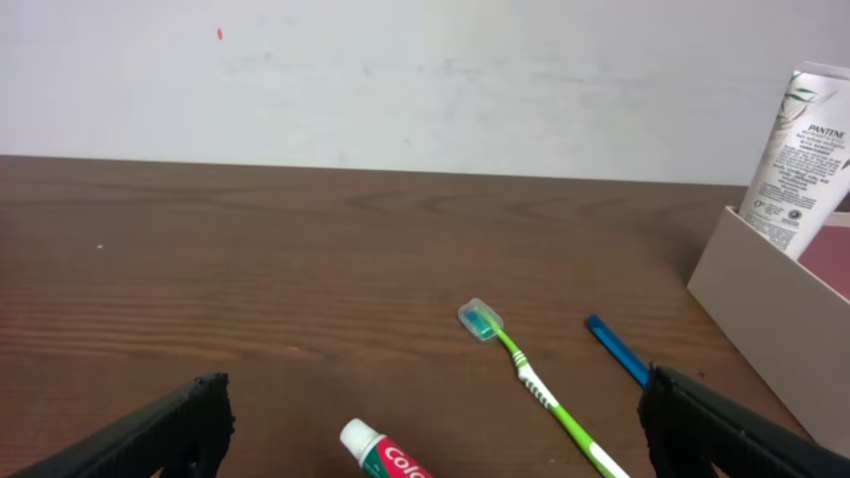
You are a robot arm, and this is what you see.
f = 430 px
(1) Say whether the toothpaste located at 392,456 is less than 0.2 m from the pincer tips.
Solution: Yes
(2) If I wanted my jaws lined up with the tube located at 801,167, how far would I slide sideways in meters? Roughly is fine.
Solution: right: 0.28
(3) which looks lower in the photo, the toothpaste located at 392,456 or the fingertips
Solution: The toothpaste located at 392,456
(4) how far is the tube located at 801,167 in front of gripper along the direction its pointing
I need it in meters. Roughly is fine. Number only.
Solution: 0.24
